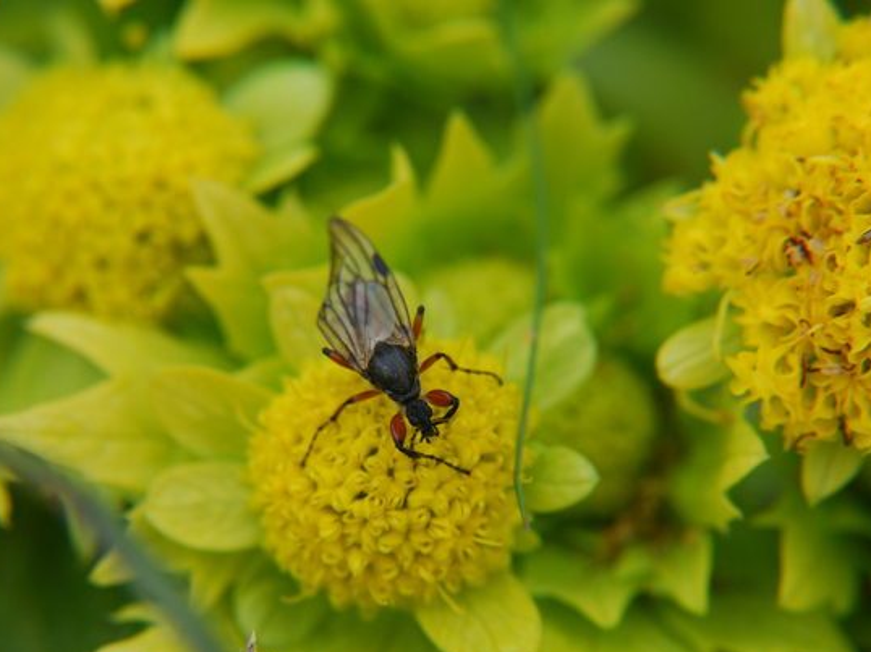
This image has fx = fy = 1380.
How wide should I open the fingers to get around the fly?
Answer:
approx. 0.4 centimetres
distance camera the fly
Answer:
approx. 5.4 centimetres
